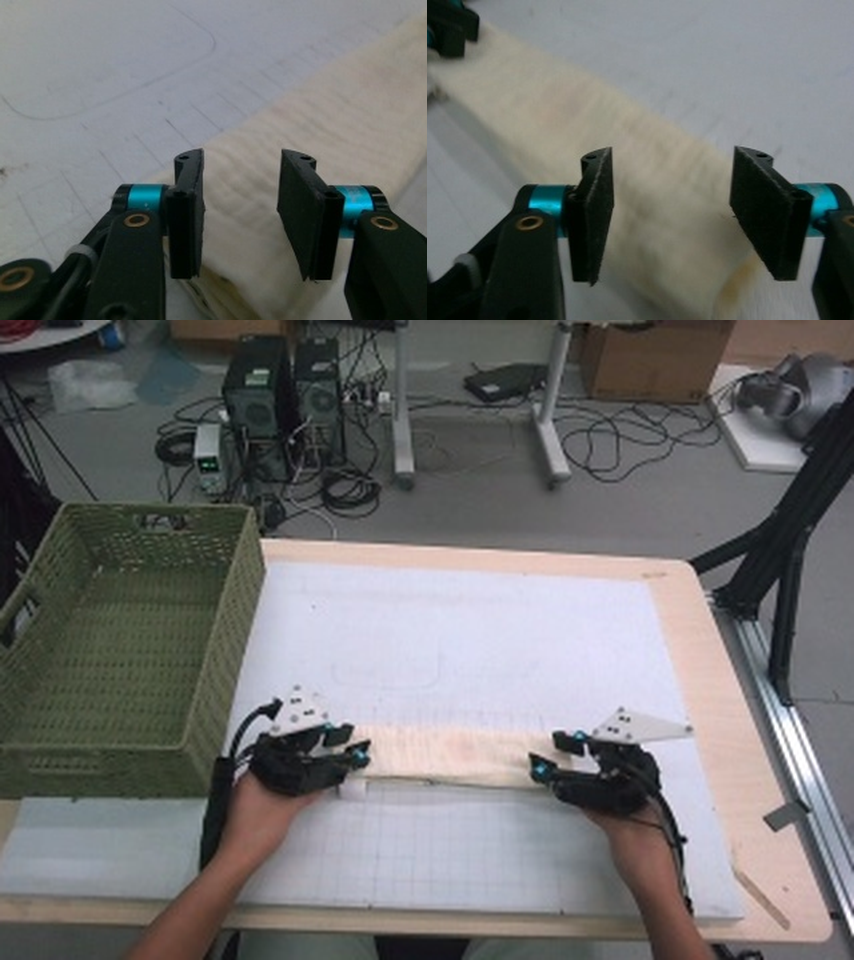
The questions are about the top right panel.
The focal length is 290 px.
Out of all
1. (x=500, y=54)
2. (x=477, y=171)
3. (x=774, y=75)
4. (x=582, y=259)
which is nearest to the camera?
(x=582, y=259)

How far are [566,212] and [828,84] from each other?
0.617 feet

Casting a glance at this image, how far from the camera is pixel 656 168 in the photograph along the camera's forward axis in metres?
0.115

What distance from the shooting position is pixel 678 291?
10.5 cm

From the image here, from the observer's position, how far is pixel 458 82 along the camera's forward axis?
0.675 ft

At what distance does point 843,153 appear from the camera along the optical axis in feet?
0.489

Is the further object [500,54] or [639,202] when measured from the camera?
[500,54]

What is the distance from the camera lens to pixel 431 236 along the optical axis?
0.150 m

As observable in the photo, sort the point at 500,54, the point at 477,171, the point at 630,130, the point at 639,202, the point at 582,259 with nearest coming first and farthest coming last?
the point at 582,259 → the point at 639,202 → the point at 630,130 → the point at 477,171 → the point at 500,54

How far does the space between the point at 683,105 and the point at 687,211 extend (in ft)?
0.342

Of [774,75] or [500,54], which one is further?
[500,54]

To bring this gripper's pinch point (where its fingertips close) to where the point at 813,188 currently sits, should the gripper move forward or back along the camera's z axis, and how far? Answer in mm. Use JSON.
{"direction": "back", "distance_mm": 36}

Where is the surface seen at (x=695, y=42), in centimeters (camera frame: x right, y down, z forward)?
(4.5, -9.6, 23.4)

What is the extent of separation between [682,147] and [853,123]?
11.1cm

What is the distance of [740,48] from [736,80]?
0.133 ft

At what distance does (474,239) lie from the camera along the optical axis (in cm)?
14.5

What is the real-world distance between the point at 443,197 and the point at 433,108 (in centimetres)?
9.7

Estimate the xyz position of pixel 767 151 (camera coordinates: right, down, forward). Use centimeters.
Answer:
(6.9, -0.5, 15.6)

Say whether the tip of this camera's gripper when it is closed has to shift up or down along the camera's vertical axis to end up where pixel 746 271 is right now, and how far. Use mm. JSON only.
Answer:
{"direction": "down", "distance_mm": 39}

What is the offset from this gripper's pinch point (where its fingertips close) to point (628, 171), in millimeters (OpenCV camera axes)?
(-15, -2, 8)

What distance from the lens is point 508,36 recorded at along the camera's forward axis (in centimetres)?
24.0

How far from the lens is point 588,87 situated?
0.575ft

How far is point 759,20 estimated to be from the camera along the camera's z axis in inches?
9.55

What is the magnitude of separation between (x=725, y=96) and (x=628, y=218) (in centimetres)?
12.0

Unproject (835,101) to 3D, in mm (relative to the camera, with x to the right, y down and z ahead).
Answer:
(118, -35, 173)

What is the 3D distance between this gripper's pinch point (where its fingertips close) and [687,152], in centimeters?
1.5

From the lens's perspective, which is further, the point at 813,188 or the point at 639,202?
the point at 639,202
